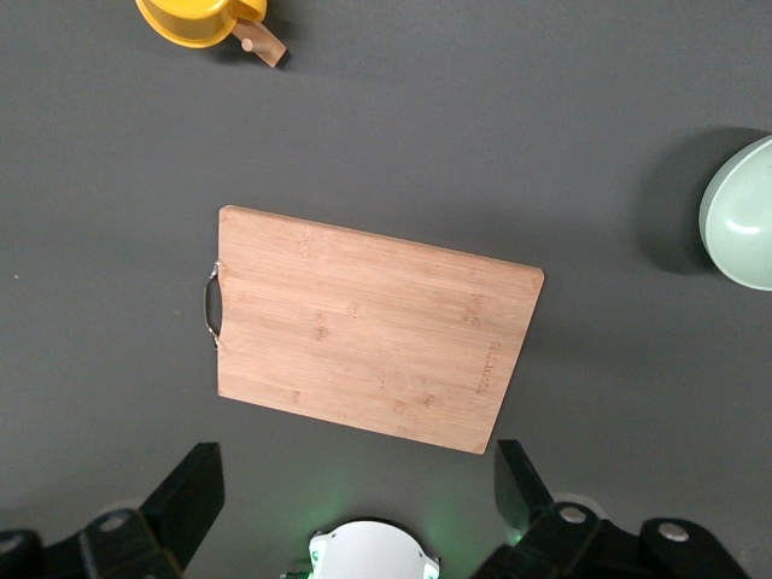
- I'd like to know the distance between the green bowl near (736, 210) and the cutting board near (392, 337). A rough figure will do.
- Looks like 13 in.
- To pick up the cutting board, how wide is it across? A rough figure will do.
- Just about 13 in.
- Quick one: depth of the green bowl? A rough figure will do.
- Estimated at 16 in.
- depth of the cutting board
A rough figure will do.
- Maybe 20 in.
